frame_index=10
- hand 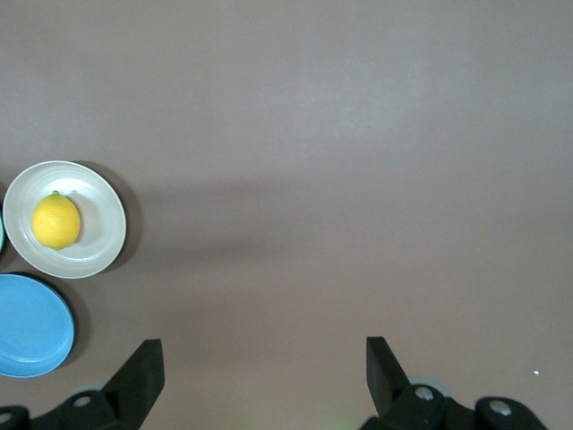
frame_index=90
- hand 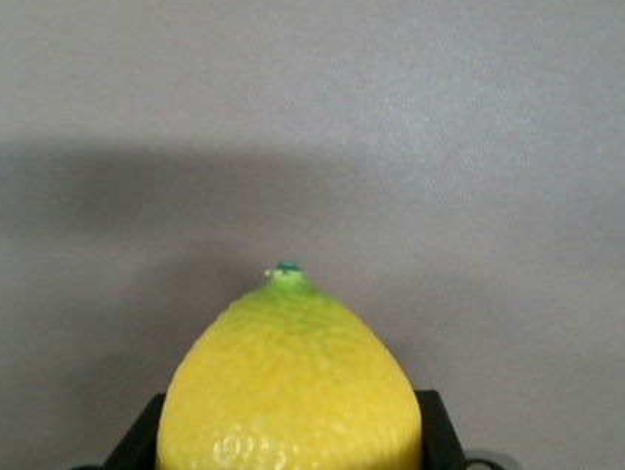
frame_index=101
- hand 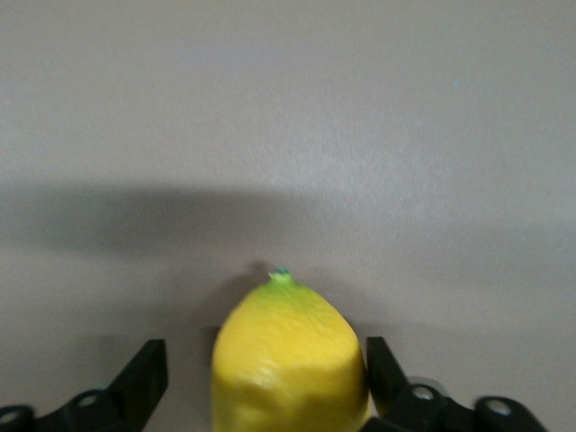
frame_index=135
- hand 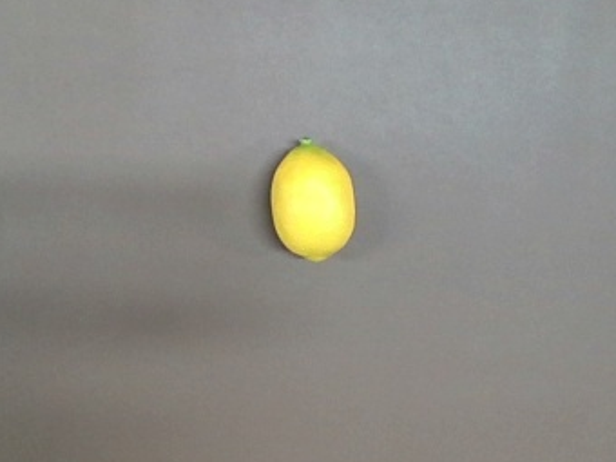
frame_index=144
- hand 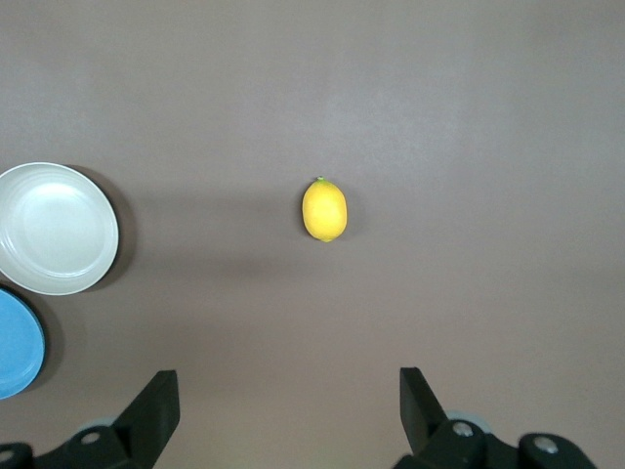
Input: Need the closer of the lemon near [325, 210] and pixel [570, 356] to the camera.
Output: the lemon near [325, 210]
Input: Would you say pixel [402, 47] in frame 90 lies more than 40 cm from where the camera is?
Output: no
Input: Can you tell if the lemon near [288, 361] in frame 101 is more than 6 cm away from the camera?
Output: yes
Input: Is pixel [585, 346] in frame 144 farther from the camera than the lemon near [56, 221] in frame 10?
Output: yes
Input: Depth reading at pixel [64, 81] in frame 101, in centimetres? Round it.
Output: approximately 15 cm
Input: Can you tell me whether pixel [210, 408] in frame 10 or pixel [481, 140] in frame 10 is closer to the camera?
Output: pixel [481, 140] in frame 10
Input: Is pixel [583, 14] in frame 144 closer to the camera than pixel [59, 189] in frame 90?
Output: no
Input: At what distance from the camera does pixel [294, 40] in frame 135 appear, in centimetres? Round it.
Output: approximately 55 cm
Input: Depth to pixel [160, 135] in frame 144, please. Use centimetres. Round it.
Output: approximately 55 cm
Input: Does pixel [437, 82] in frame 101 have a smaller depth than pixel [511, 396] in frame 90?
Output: yes
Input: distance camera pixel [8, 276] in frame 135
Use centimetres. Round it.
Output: approximately 56 cm
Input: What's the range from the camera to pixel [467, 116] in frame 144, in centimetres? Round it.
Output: approximately 55 cm
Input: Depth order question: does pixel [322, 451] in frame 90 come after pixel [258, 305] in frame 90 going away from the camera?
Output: no
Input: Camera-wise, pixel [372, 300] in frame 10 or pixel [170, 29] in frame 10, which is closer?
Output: pixel [170, 29] in frame 10
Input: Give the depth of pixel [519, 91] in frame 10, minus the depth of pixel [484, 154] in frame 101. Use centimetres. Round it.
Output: 38 cm
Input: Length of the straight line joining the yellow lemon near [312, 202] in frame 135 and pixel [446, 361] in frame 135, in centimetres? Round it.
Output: approximately 19 cm
